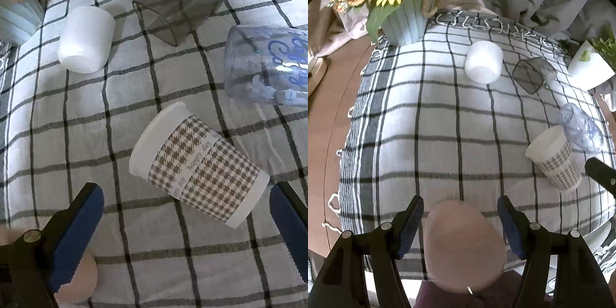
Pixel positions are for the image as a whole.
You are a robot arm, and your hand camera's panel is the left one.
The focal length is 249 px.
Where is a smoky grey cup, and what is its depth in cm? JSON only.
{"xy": [178, 2], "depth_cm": 24.0}
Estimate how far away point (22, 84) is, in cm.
33.0
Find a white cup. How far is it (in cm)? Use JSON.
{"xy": [86, 39], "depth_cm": 25.3}
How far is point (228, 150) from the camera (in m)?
0.178
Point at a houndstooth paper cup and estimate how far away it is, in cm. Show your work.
Position in the image: (198, 164)
Opposite edges: (145, 128), (249, 213)
Apparent span = sqrt((249 - 145)^2 + (213 - 128)^2) = 134 px
Real span ≈ 9.5 cm
Depth = focal length * real span / apparent span = 249 * 9.5 / 134 = 17.7 cm
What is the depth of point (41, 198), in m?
0.251
